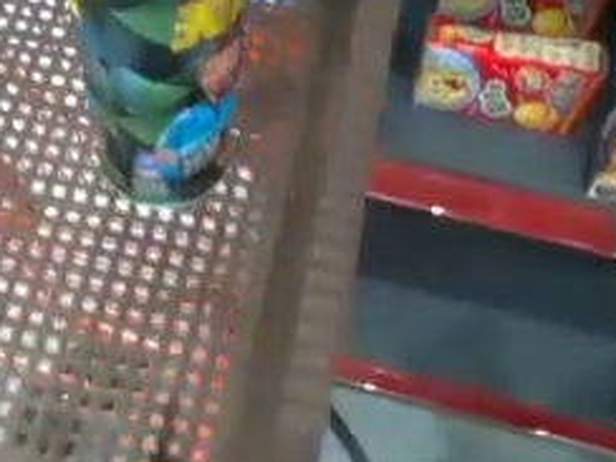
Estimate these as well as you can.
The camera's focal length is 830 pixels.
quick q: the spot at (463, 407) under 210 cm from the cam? yes
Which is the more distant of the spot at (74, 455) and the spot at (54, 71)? Looks like the spot at (54, 71).
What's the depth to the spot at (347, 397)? The depth is 117.9 cm.
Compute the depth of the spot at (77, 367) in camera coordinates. Depth: 35.4 cm.
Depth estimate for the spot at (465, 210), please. 79.9 cm.
